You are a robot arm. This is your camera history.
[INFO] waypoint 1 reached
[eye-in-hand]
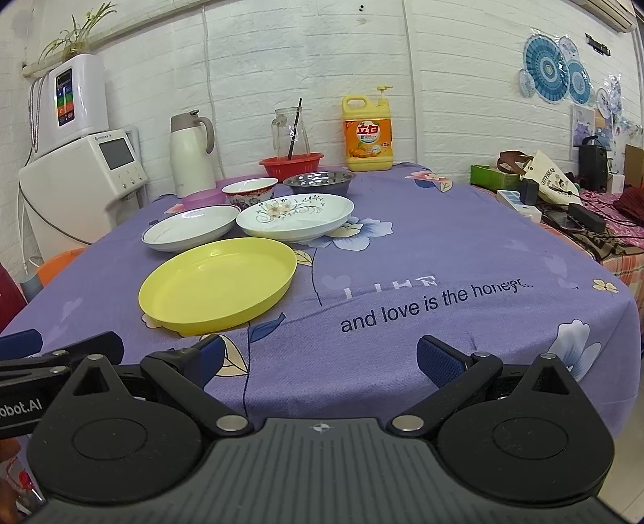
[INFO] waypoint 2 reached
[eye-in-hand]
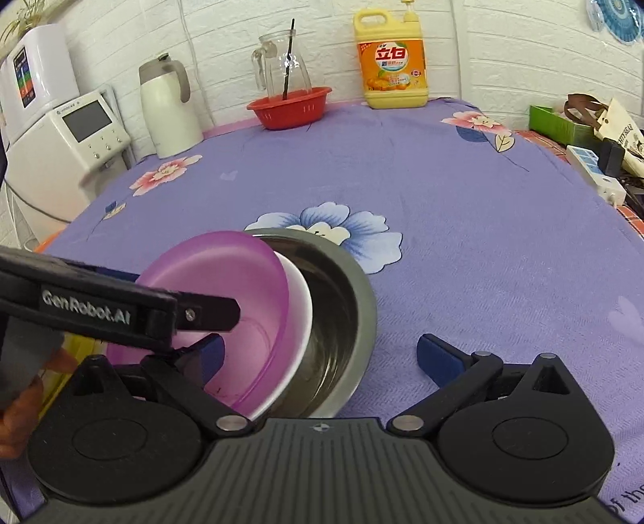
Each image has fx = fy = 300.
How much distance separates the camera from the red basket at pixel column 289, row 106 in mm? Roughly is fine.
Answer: 521
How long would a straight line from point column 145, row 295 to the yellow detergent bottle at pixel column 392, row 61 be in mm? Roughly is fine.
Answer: 637
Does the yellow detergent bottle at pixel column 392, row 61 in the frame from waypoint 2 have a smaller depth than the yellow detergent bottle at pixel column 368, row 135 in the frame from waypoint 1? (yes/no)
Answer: Yes.
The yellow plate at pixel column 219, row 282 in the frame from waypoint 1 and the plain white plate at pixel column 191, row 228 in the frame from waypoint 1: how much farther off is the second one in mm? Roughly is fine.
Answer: 163
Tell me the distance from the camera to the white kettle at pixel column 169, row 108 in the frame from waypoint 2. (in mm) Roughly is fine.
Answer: 569
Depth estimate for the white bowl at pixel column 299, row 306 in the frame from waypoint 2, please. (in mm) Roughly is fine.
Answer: 106
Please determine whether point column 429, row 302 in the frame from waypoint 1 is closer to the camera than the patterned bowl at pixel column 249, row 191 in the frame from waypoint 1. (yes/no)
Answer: Yes.
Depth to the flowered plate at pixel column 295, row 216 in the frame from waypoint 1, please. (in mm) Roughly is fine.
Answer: 499
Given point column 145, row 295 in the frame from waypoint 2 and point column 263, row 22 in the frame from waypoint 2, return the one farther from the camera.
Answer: point column 263, row 22 in the frame from waypoint 2
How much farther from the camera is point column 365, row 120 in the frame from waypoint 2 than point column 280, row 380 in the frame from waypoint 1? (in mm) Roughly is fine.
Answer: 320
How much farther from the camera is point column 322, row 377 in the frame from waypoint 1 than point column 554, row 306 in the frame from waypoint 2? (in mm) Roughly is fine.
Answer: 50
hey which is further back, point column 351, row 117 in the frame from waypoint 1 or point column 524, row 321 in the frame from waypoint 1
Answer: point column 351, row 117 in the frame from waypoint 1
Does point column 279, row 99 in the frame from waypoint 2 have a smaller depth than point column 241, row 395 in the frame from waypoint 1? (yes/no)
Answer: No.
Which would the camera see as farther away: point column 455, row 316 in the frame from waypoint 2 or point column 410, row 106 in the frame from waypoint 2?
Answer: point column 410, row 106 in the frame from waypoint 2
